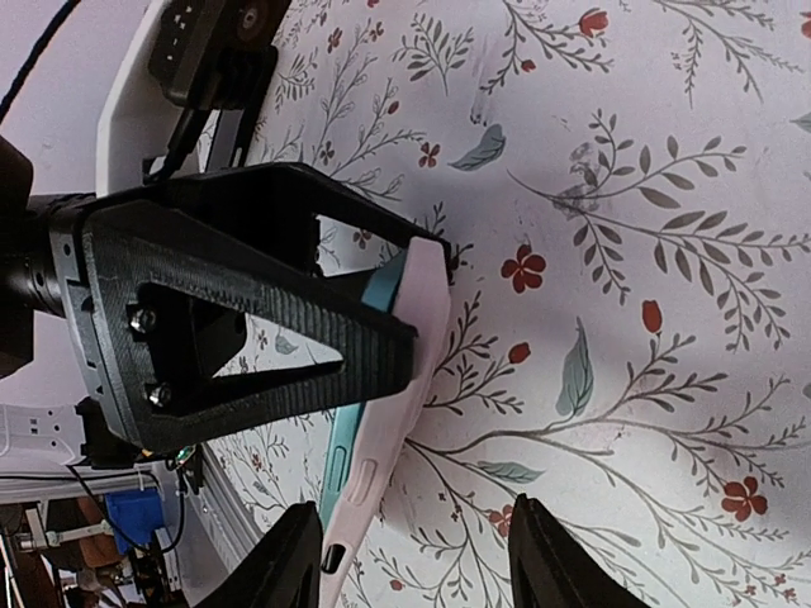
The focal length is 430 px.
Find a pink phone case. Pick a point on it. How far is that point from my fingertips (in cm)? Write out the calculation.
Where the fingertips would meet: pixel (413, 522), depth ≈ 9.3 cm
Pink phone case: pixel (423, 297), depth ≈ 10.0 cm
Ahead = object depth − fingertip depth = 10.0 − 9.3 = 0.7 cm
Right of the fingertips ≈ 0.2 cm
Down from the fingertips ≈ -5.3 cm
Straight-line distance = √(ahead² + right² + down²) = √(0.7² + 0.2² + (-5.3)²) = 5.3 cm
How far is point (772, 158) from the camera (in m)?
0.084
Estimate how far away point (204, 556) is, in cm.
47.8
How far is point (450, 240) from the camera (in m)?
0.170
